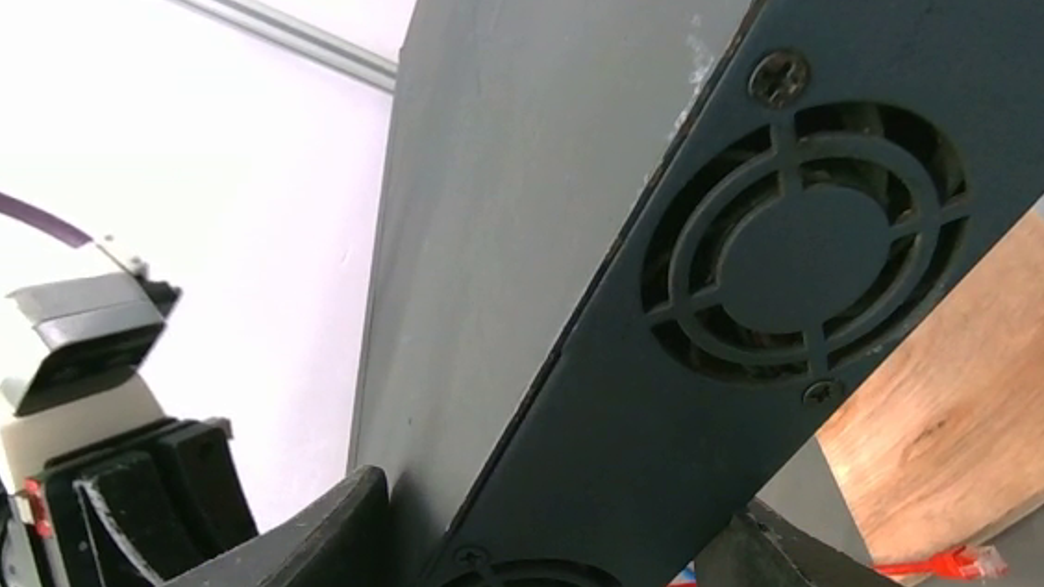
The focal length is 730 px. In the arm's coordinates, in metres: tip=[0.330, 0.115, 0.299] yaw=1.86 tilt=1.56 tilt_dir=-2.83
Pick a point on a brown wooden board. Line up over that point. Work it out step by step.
Brown wooden board: at (1020, 386)
Where the gripper would land: (544, 480)
Gap right in the image ≈ -0.008 m (as if seen from straight overhead; perspective puts the point's pixel right of the landing spot)
Gap up in the image ≈ 0.136 m
Image right, in the arm's axes = (cos(yaw), sin(yaw)) = (cos(1.86), sin(1.86)) = (-0.285, 0.958)
Image up, in the arm's axes = (-sin(yaw), cos(yaw)) = (-0.958, -0.285)
Move = gap right × image right + gap up × image up = -0.008 × (-0.285, 0.958) + 0.136 × (-0.958, -0.285) = (-0.128, -0.046) m
New position = tip + move = (0.330, 0.115) + (-0.128, -0.046) = (0.202, 0.069) m
Length of the move = √((-0.128)² + (-0.046)²) = 0.136 m
Lined up before the move (within 0.02 m)? 0.136 ≥ 0.02, so no
